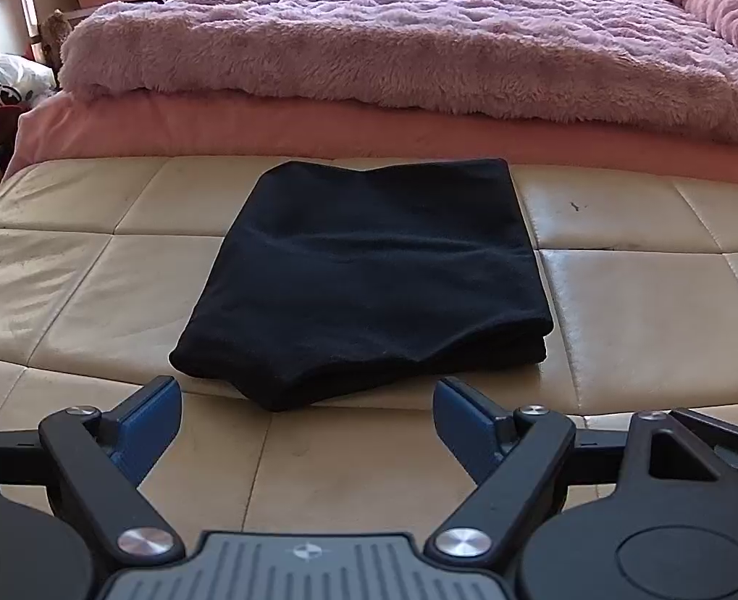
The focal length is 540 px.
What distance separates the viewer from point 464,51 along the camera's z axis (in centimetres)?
57.9

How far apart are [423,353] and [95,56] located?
0.58 metres

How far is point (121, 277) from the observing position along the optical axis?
41.7 cm

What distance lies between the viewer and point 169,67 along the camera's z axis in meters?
0.58

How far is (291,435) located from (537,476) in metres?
0.25

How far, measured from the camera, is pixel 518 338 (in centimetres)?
32.9

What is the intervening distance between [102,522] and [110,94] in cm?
70.6

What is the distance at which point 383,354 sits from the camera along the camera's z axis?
31.5 cm

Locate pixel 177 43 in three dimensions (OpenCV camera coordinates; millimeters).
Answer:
(-228, -310, 573)

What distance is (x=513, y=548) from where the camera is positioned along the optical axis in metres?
0.07

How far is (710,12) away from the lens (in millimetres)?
1044

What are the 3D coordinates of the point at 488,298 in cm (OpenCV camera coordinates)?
(7.8, 0.0, 34.6)

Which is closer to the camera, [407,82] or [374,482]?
[374,482]

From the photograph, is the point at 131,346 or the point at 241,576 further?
the point at 131,346

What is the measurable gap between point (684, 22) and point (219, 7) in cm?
112.2

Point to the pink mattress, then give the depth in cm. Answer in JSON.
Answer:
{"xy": [376, 127], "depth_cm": 59.6}

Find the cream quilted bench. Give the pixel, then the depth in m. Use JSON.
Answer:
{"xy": [667, 293], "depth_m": 0.402}

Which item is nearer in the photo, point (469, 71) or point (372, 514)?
point (372, 514)

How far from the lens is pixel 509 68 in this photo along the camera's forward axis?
582 millimetres
